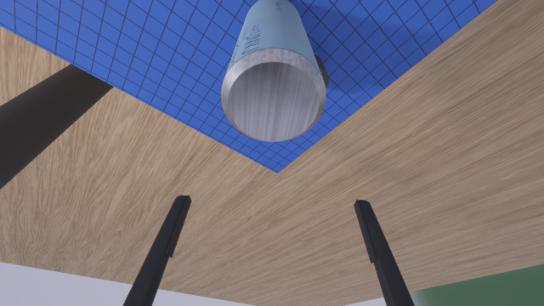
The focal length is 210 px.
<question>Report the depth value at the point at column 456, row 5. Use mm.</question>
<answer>Around 189mm.</answer>
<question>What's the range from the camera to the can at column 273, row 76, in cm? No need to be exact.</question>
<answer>Around 10cm.</answer>
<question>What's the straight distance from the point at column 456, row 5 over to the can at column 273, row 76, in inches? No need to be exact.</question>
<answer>Around 8in.</answer>
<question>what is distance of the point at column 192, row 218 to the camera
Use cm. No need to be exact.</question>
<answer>Around 194cm.</answer>
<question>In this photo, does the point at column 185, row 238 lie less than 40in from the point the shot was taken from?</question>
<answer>No.</answer>
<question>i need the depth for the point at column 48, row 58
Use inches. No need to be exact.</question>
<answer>Around 37in.</answer>
